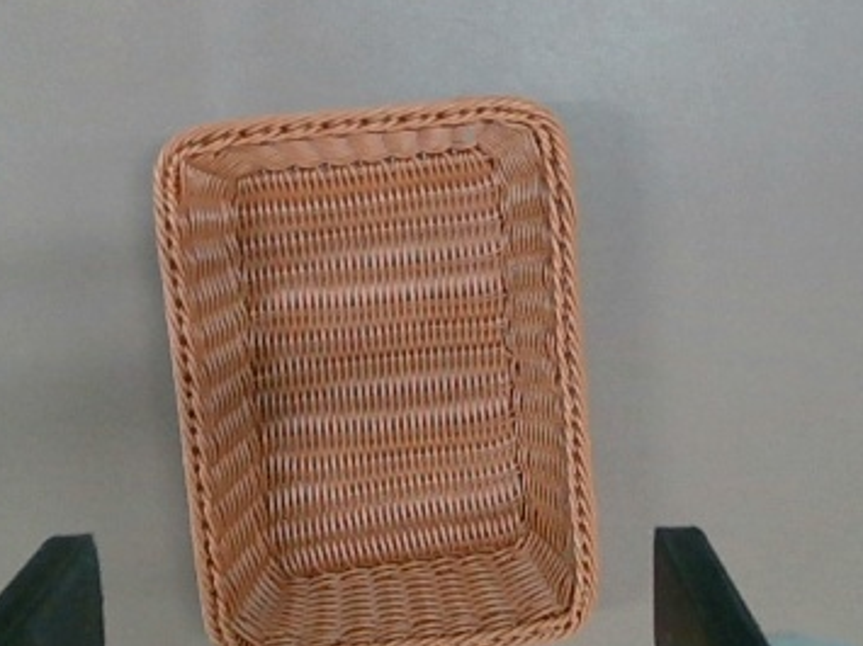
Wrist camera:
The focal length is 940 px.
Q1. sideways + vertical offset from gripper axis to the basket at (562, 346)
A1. 0.087 meters to the right; 0.071 meters down

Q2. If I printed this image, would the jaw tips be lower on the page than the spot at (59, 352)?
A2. yes

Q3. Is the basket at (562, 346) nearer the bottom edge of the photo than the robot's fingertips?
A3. no

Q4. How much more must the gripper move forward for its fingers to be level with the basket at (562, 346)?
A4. 0.394 meters

